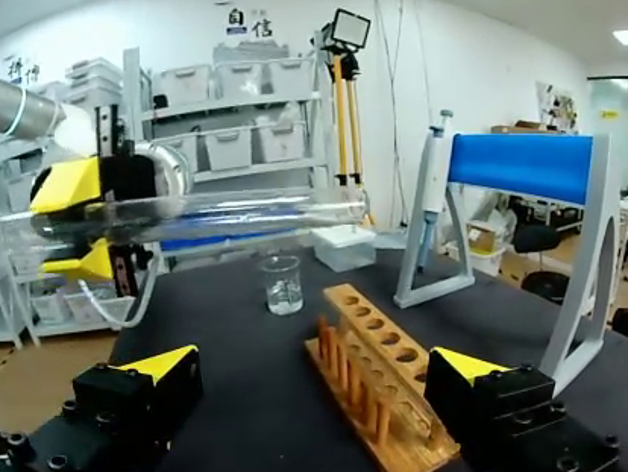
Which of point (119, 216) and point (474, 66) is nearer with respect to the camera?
point (119, 216)

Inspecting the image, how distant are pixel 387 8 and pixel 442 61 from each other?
2.507 feet

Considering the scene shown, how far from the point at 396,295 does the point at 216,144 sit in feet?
4.915

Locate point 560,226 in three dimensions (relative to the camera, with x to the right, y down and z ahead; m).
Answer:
(2.620, -0.105, 2.667)

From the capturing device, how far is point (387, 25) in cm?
242.0

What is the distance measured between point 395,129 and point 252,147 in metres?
1.411

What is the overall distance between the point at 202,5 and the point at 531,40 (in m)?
4.086

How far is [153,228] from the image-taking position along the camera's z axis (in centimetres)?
12.5

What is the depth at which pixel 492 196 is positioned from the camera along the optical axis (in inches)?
119.89

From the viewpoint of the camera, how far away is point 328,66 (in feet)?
6.204

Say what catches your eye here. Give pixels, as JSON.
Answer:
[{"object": "wooden tube rack", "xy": [378, 377]}, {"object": "small beaker", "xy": [282, 283]}]

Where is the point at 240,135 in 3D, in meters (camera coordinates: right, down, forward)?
(-0.415, -0.566, 1.717)

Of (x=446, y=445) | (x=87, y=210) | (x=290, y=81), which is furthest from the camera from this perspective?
(x=290, y=81)

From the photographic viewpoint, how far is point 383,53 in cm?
247.1

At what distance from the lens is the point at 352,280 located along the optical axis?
0.632m

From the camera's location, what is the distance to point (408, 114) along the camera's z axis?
105.79 inches

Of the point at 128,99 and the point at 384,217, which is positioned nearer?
the point at 128,99

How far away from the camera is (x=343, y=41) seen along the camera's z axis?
160.6 centimetres
